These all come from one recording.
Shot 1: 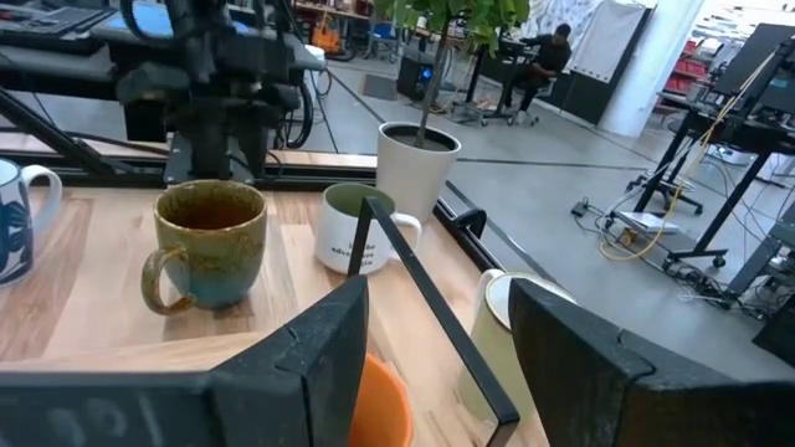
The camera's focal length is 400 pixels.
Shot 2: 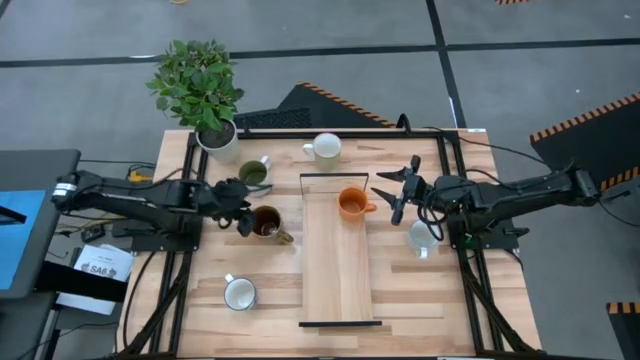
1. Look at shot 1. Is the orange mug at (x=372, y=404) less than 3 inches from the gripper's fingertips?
no
